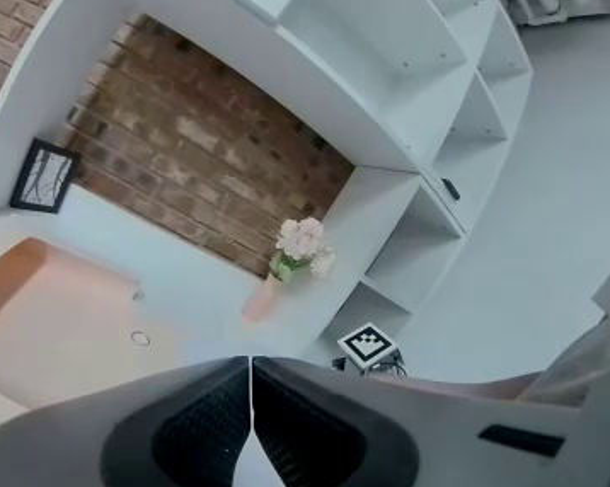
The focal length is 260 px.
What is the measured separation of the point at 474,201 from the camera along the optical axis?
0.71 m

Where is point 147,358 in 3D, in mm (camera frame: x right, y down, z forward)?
(-215, 168, 303)

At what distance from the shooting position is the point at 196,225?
0.67 m

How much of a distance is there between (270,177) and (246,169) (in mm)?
74

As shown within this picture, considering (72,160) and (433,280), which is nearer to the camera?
(72,160)

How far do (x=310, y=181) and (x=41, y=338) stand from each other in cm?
72.7

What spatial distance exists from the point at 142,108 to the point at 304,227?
499mm

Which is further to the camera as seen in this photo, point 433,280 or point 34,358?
point 433,280

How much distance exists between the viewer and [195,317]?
482mm

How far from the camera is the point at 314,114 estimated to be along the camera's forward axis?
0.56m

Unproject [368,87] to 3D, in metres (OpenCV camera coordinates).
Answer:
(0.197, -0.439, 0.673)

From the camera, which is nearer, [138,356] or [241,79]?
[138,356]

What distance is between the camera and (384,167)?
0.63 metres

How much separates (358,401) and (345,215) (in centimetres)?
62.1

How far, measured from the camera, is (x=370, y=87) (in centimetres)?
67.4

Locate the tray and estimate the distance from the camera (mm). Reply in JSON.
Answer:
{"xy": [24, 327], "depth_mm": 185}

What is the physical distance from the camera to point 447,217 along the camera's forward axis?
0.63 meters

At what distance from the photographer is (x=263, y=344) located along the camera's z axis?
0.57m
